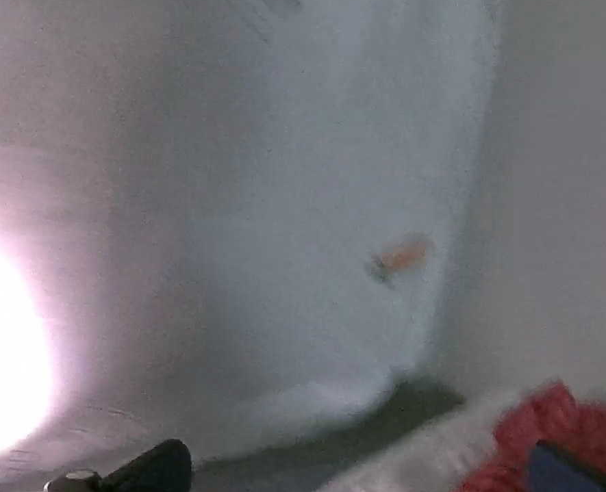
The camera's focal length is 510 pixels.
Check whether the distance from the camera to the pale curtain located at (292,134) is below 40 inches.
Answer: Yes.
In this picture, how far from the camera is the spot at pixel (19,68)? A rough figure will do. Don't use digits.
Answer: Twelve inches.
Between the spot at pixel (77,432) and the pale curtain located at (292,134), what's the distance? A rough figure will do. Don't use digits.
Answer: Thirteen inches.
Let me know the depth of the spot at pixel (351,475). A rough figure will do. Don't use digits.
Answer: Fifteen inches.
Tell me the distance from the viewpoint to the spot at pixel (307,81). A rough figure will do. Don't use digits.
Answer: Seventeen inches.
